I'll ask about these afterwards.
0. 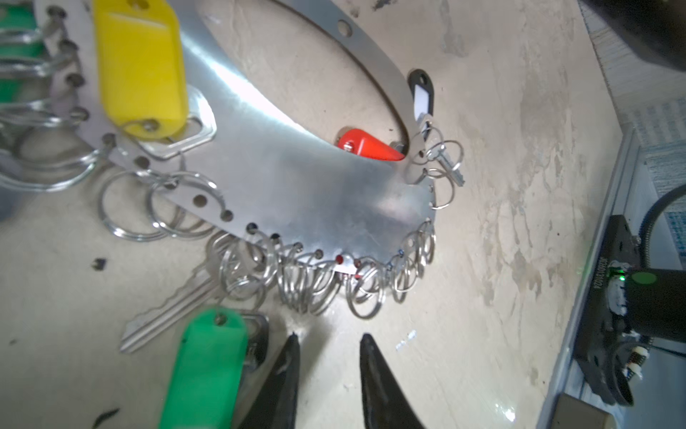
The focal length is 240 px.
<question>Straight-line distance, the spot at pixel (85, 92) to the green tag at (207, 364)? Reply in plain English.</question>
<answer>The vector from the spot at pixel (85, 92) to the green tag at (207, 364) has a length of 93 mm.</answer>
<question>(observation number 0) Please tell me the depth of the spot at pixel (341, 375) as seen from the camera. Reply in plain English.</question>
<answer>From the lens, the spot at pixel (341, 375) is about 110 mm away.</answer>
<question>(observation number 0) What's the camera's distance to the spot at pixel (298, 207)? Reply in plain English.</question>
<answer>The image puts the spot at pixel (298, 207) at a depth of 103 mm.</answer>
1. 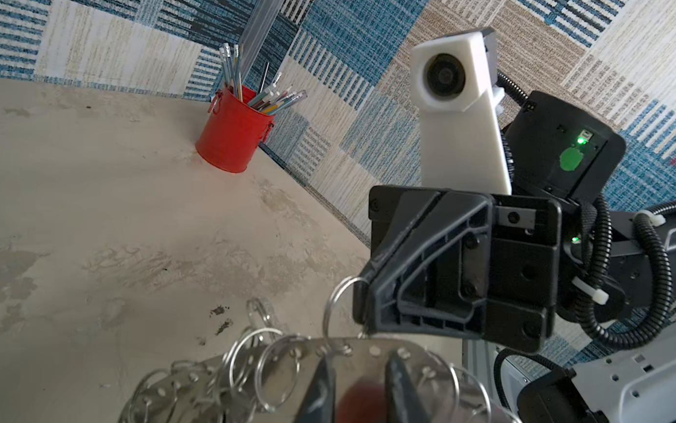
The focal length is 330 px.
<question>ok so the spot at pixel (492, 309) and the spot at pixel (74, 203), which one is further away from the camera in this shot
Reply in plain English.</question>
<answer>For the spot at pixel (492, 309) versus the spot at pixel (74, 203), the deeper object is the spot at pixel (74, 203).</answer>
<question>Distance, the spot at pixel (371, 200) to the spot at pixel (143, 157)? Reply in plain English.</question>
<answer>The actual distance between the spot at pixel (371, 200) and the spot at pixel (143, 157) is close to 404 mm.</answer>
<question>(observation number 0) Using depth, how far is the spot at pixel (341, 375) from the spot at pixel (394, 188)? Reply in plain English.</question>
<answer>The estimated distance from the spot at pixel (394, 188) to the spot at pixel (341, 375) is 89 mm.</answer>
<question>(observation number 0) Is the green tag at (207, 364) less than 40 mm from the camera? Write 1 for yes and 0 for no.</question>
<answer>0</answer>
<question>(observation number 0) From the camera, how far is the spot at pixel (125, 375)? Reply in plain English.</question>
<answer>The camera sees the spot at pixel (125, 375) at a depth of 76 mm.</answer>
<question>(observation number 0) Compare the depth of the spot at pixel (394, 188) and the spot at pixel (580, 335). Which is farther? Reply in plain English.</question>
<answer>Ranking the spot at pixel (394, 188) and the spot at pixel (580, 335) by depth, the farther comes out as the spot at pixel (580, 335).</answer>
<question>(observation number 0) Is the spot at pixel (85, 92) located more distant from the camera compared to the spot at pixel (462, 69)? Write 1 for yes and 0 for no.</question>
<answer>0</answer>
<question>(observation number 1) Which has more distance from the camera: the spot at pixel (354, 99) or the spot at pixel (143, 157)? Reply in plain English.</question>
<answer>Out of the spot at pixel (143, 157) and the spot at pixel (354, 99), the one further from the camera is the spot at pixel (354, 99).</answer>
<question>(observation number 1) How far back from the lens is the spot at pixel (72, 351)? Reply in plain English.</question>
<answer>The range from the camera to the spot at pixel (72, 351) is 263 mm.</answer>
